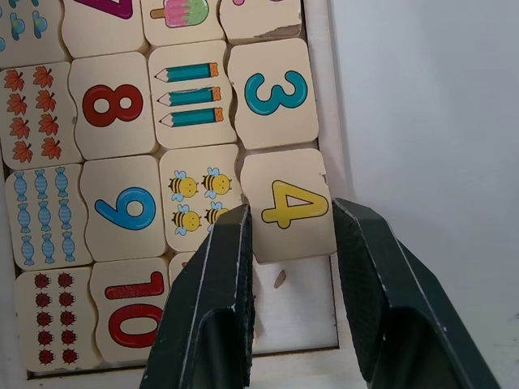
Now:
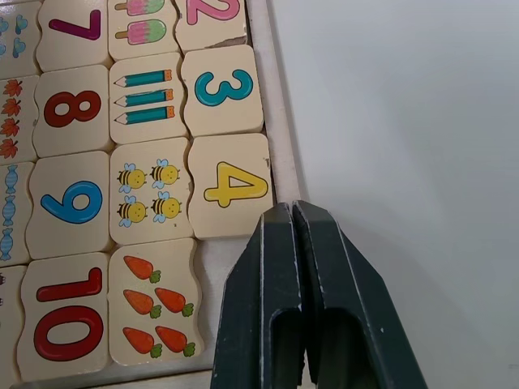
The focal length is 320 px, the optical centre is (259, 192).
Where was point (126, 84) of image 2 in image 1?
[169, 79]
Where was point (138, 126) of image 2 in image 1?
[185, 129]
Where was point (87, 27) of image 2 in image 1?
[117, 0]
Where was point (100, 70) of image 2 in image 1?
[137, 59]
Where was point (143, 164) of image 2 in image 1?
[193, 172]
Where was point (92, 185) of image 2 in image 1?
[144, 192]
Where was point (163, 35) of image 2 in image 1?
[205, 16]
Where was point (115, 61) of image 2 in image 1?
[153, 48]
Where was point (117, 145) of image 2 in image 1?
[165, 150]
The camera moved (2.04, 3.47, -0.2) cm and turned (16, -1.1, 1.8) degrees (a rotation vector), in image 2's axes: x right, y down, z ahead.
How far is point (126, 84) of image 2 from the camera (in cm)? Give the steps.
Same point in image 1: (169, 79)
Lens distortion: small
With the camera's turn undone = (169, 79) rotated by (-16, 1.1, -1.8) degrees = (178, 176)
Disparity in y = 176 - 84 = 92 px
Pixels from centre = 176 - 192 = -16 px
Depth = (focal length * move down - pixels from centre * move ahead) / disparity = (320 * 3.47 - (-16) * (-0.2)) / 92 = (1110.4 - 3.2) / 92 = 1107.2 / 92 = 12.0 cm
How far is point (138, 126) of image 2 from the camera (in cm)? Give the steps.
Same point in image 1: (185, 129)
Lens distortion: small
With the camera's turn undone = (185, 129) rotated by (-16, 1.1, -1.8) degrees = (192, 221)
Disparity in y = 221 - 126 = 95 px
Pixels from centre = 221 - 192 = 29 px
Depth = (focal length * move down - pixels from centre * move ahead) / disparity = (320 * 3.47 - 29 * (-0.2)) / 95 = (1110.4 - (-5.8)) / 95 = 1116.2 / 95 = 11.7 cm
